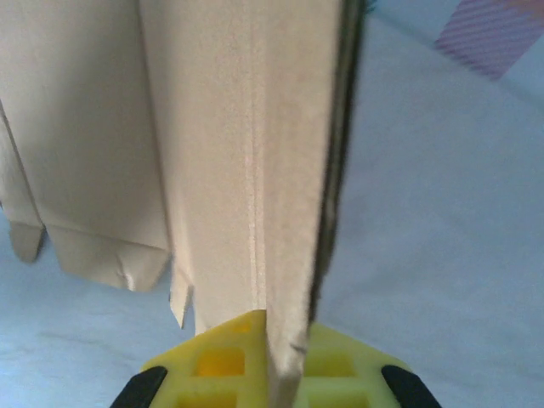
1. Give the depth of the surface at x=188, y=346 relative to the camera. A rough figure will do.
7 cm
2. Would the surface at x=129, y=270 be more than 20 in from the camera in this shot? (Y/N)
N
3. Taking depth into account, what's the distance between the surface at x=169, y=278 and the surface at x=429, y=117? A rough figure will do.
34 cm
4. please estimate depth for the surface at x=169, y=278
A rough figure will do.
34 cm
